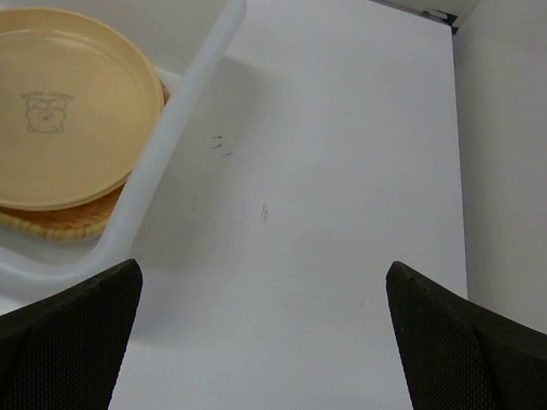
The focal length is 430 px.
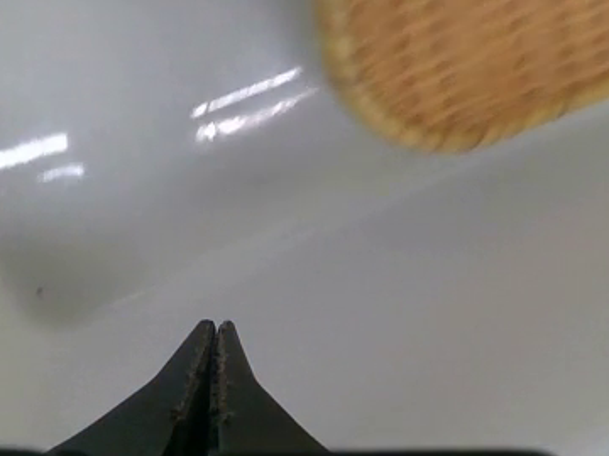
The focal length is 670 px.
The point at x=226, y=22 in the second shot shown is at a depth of 212 mm.
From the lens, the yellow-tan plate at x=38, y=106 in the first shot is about 388 mm away.
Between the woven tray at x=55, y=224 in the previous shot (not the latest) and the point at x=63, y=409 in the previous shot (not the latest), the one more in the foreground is the point at x=63, y=409 in the previous shot (not the latest).
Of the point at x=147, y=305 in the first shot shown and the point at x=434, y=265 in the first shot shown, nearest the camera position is the point at x=147, y=305 in the first shot shown.
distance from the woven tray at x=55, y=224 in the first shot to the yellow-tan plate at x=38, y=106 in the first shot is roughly 117 mm
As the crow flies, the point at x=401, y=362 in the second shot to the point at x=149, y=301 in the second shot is 102 mm.
